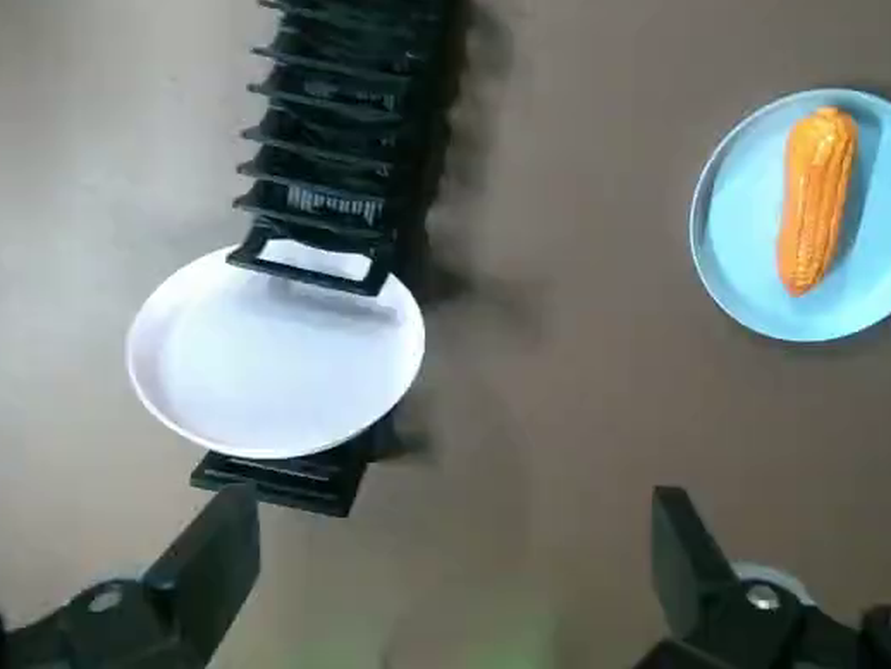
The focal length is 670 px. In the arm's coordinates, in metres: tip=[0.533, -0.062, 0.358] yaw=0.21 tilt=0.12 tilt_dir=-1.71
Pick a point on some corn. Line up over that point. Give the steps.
Corn: at (816, 196)
Spot straight below the gripper: (505, 223)
Gap right in the image ≈ 0.214 m
Gap up in the image ≈ 0.025 m
Image right, in the arm's axes = (cos(yaw), sin(yaw)) = (cos(0.21), sin(0.21)) = (0.978, 0.208)
Image up, in the arm's axes = (-sin(yaw), cos(yaw)) = (-0.208, 0.978)
Move = gap right × image right + gap up × image up = 0.214 × (0.978, 0.208) + 0.025 × (-0.208, 0.978) = (0.204, 0.069) m
Target = tip + move = (0.533, -0.062) + (0.204, 0.069) = (0.737, 0.007) m
Distance to move = √(0.204² + 0.069²) = 0.215 m
Lined up to begin with (within 0.02 m)? 0.215 ≥ 0.02, so no
